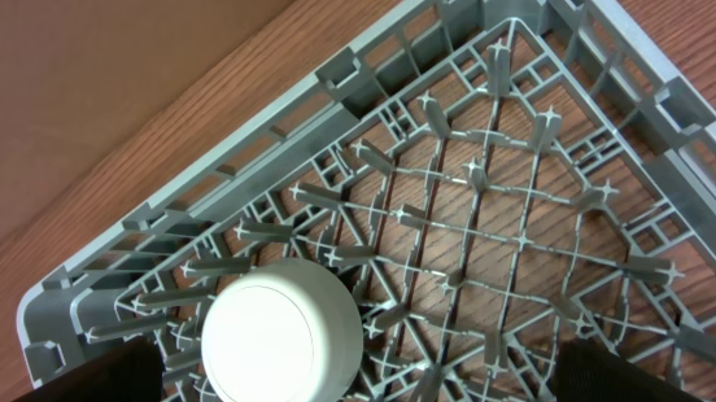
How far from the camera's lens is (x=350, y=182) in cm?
36.3

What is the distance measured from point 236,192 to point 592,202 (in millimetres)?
274

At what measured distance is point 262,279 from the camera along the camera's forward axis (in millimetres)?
281

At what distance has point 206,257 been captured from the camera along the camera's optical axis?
0.397m

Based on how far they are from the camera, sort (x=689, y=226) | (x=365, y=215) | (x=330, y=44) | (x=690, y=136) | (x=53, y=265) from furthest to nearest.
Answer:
(x=53, y=265) > (x=330, y=44) > (x=365, y=215) > (x=689, y=226) > (x=690, y=136)

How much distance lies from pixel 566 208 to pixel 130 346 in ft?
1.003

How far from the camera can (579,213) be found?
306 millimetres

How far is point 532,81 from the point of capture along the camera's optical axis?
1.069 feet

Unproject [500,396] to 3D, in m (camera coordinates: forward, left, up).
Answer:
(0.305, -0.104, -0.143)

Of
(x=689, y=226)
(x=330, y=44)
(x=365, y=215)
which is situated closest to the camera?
(x=689, y=226)

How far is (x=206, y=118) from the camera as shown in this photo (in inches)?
17.02

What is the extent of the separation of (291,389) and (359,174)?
0.177 m

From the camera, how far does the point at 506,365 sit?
0.946ft

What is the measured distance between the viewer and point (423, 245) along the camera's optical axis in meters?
0.344

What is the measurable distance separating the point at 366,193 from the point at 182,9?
22.6 centimetres

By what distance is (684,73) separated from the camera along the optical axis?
0.999ft

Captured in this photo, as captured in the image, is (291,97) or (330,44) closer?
(291,97)

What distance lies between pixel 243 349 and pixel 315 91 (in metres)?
0.181

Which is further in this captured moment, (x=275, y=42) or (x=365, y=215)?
(x=275, y=42)

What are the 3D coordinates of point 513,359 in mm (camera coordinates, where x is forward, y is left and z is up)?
(309, -115, -118)

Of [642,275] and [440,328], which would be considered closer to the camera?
[642,275]

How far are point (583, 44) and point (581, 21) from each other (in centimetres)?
2.3

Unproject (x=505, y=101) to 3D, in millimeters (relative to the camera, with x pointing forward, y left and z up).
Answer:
(335, -117, 79)
